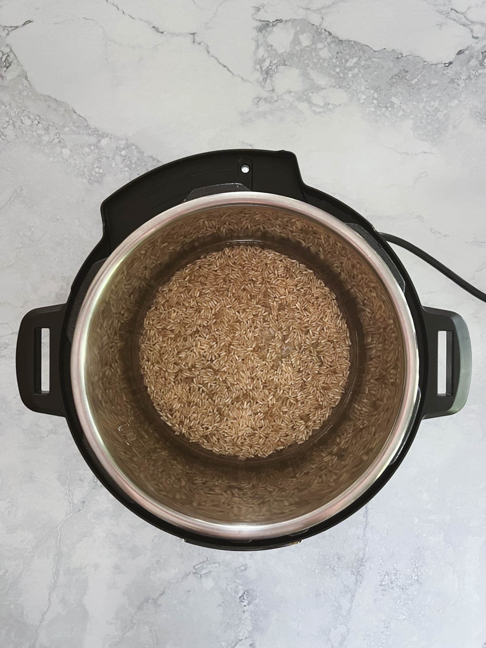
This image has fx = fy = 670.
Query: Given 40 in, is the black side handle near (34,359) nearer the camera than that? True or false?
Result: true
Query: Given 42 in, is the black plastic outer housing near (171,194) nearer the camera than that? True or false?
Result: true
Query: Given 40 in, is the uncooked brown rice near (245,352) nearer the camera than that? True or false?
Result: true
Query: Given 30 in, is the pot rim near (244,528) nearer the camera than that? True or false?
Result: true
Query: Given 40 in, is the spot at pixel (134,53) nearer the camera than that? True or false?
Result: true
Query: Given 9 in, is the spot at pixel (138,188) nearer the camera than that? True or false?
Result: false
